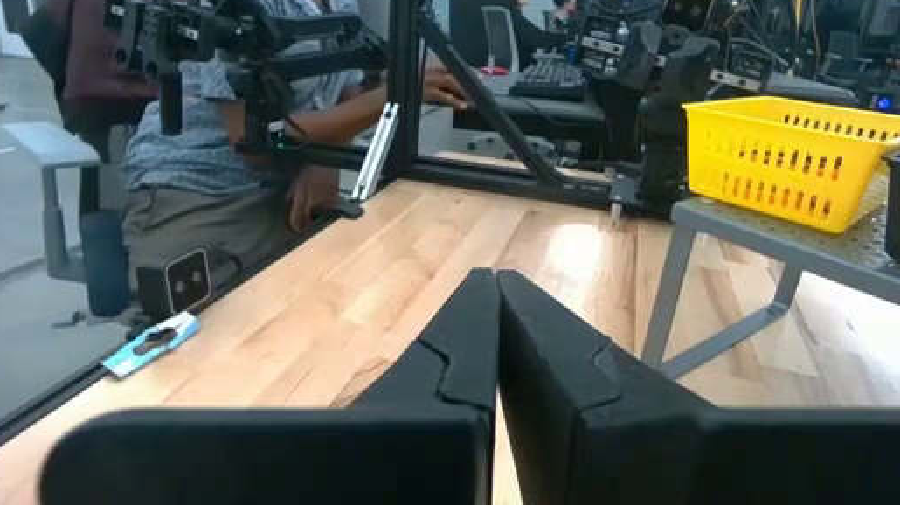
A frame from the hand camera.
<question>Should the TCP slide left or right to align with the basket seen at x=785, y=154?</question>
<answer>right</answer>
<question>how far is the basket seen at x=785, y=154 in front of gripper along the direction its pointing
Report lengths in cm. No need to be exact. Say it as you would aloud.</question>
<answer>twenty-two centimetres</answer>
